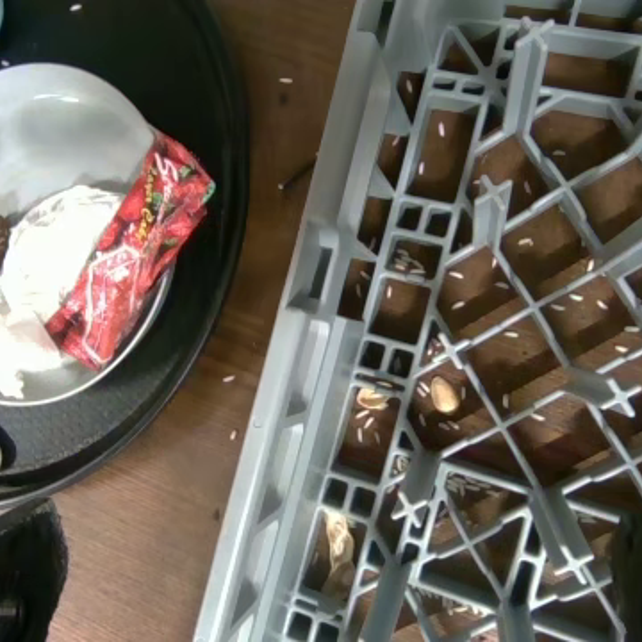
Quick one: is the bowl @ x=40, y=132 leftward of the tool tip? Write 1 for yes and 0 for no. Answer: 1
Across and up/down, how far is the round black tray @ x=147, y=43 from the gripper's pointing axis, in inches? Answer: Left 4.1 in / up 3.1 in.
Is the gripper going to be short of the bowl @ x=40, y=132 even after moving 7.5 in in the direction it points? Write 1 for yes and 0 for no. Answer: 1
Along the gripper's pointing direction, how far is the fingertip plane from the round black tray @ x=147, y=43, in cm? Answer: Roughly 28.5 cm.
